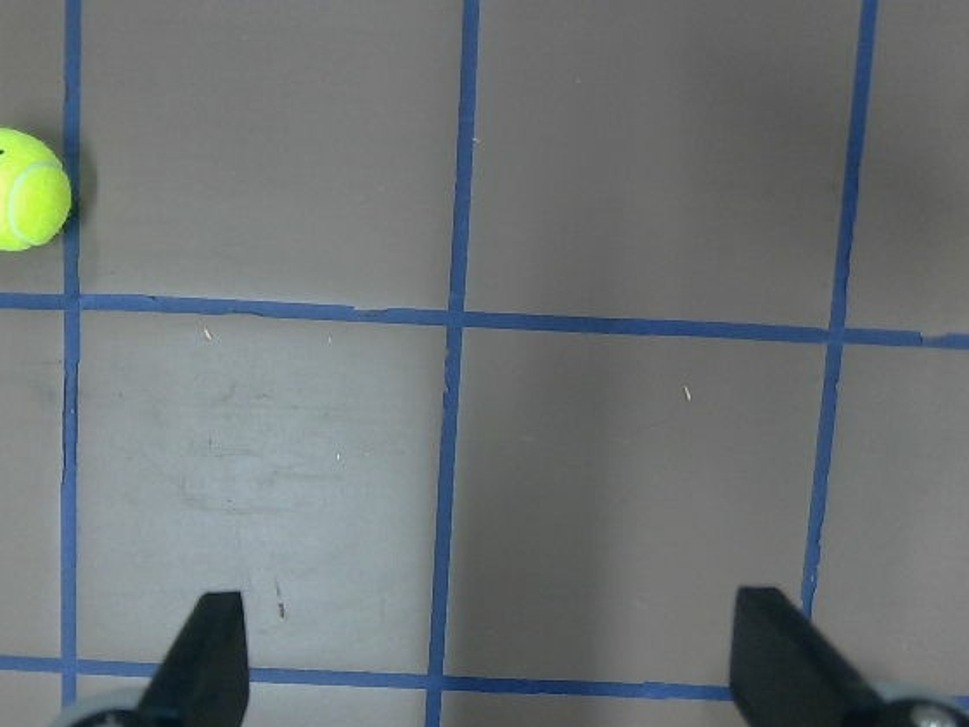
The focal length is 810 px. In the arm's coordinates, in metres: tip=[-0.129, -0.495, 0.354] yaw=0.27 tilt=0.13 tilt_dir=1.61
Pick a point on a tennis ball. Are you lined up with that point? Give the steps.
Tennis ball: at (6, 194)
Spot straight below the gripper: (444, 429)
Gap right in the image ~ -0.240 m
Gap up in the image ~ 0.139 m
Image right, in the arm's axes = (cos(yaw), sin(yaw)) = (cos(0.27), sin(0.27)) = (0.964, 0.267)
Image up, in the arm's axes = (-sin(yaw), cos(yaw)) = (-0.267, 0.964)
Move = gap right * image right + gap up * image up = -0.240 * (0.964, 0.267) + 0.139 * (-0.267, 0.964) = (-0.268, 0.070) m
Target = tip + move = (-0.129, -0.495) + (-0.268, 0.070) = (-0.397, -0.425) m
Length of the move = sqrt((-0.268)**2 + 0.070**2) = 0.277 m
Lined up (within 0.02 m)? 0.277 >= 0.02, so no
